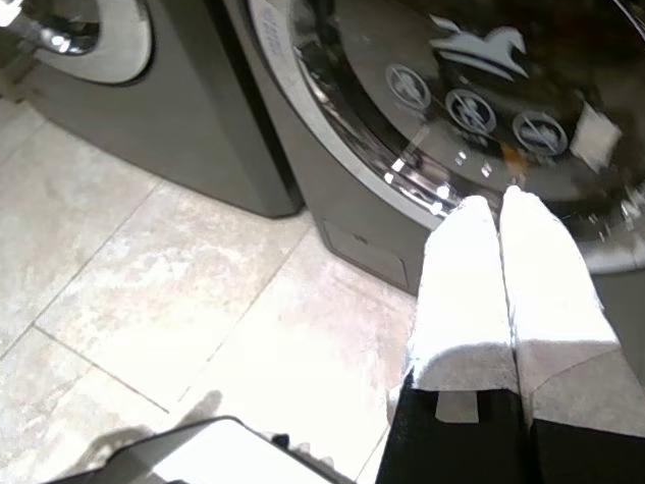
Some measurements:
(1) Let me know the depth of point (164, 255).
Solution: Close to 136 cm.
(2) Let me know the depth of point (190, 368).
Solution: Close to 122 cm.
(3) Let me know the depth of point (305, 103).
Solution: Close to 82 cm.
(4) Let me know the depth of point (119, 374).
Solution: Close to 125 cm.
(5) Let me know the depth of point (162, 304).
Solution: Close to 131 cm.
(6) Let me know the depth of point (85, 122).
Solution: Close to 143 cm.
